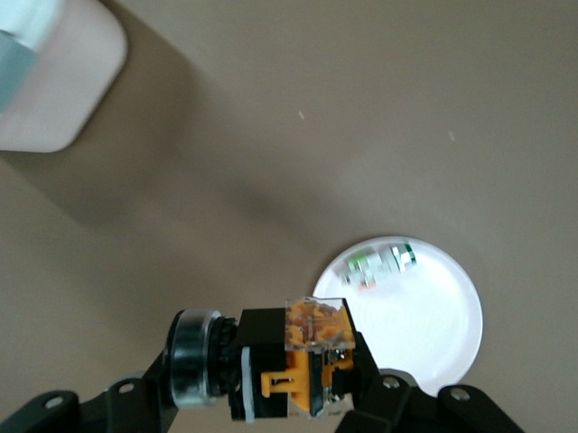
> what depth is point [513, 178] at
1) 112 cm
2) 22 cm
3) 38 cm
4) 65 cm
3
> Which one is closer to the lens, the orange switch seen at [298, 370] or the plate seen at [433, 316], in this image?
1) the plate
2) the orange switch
2
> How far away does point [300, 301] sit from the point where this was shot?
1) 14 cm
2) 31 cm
1
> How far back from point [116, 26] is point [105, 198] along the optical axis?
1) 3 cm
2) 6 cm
2
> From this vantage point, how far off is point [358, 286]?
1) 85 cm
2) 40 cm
2
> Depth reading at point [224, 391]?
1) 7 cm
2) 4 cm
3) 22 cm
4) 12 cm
4
